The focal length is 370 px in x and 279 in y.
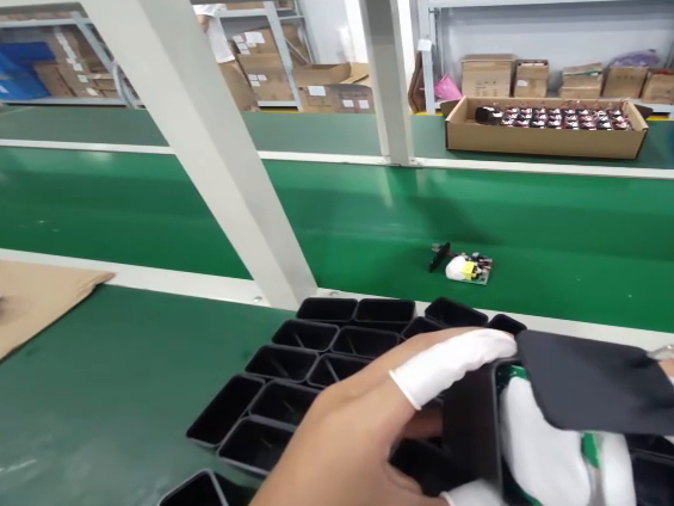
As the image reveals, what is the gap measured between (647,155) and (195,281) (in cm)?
84.5

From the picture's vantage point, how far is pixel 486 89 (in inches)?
101.12

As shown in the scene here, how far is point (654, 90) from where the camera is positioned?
212.7cm

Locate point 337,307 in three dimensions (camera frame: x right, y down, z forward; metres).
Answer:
(0.004, 0.066, 0.401)

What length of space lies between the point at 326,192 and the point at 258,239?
378 millimetres

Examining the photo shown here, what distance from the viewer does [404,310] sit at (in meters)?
0.388

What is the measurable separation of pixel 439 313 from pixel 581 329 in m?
0.128

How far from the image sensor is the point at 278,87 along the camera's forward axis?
3246mm

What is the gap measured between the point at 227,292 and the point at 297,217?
0.210 metres

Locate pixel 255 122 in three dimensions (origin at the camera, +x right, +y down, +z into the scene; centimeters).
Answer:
(-50.7, -105.2, 229.6)

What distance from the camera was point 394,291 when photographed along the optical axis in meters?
0.479

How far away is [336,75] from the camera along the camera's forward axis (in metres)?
2.988

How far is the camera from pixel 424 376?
15.1 centimetres

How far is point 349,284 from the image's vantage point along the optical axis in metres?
0.507

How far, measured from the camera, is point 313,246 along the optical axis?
0.591 meters

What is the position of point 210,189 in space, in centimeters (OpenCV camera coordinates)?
(-10.0, -7.0, 32.8)

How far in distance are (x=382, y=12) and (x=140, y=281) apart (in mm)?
608
